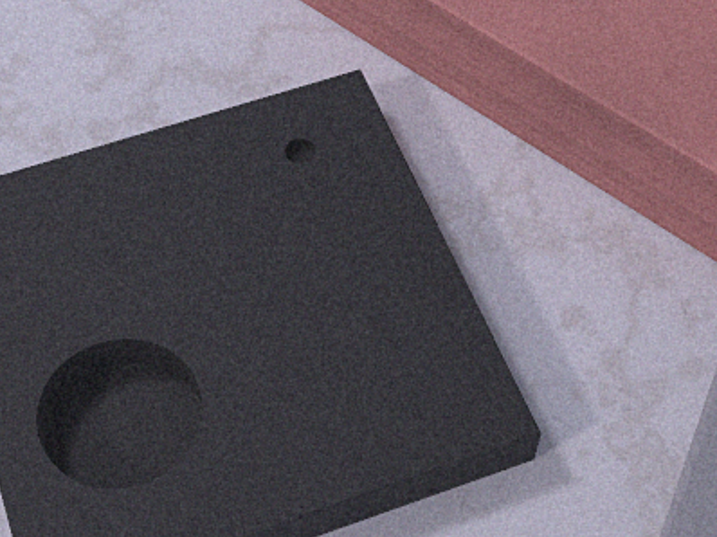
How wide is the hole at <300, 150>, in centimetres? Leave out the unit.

0.8

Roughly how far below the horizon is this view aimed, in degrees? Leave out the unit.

58

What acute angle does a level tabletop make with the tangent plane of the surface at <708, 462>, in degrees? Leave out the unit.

0

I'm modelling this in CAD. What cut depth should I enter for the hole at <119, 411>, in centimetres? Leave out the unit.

1.2

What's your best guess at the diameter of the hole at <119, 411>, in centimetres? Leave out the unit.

3.9

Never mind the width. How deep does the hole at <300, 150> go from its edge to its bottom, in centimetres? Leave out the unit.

0.4

